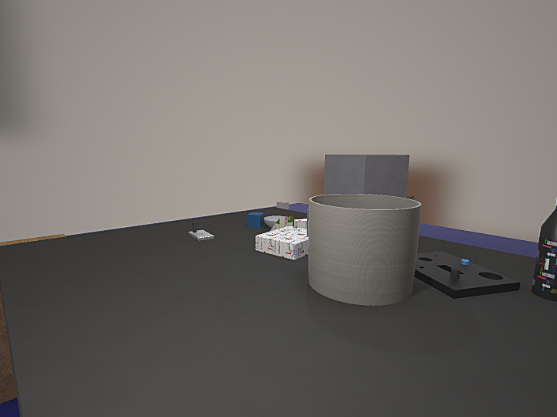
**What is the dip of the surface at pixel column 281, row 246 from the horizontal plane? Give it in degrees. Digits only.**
90

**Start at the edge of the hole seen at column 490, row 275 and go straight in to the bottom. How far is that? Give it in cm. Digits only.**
0.9

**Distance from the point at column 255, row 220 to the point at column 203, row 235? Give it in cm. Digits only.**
19.8

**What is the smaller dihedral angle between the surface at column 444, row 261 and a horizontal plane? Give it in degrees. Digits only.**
1

